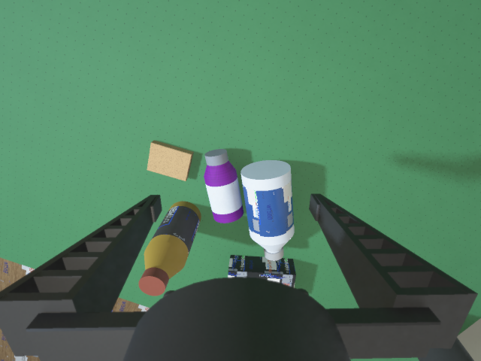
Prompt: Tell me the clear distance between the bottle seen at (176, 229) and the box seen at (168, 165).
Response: about 41 mm

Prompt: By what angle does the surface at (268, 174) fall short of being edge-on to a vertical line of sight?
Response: about 0°

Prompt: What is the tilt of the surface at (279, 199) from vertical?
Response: about 65°

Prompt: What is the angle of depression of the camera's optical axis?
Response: about 65°

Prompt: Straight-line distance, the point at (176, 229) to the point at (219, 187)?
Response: about 79 mm

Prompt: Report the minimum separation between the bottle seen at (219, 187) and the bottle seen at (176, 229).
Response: about 27 mm

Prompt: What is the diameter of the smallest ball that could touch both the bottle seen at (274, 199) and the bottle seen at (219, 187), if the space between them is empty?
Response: about 6 mm

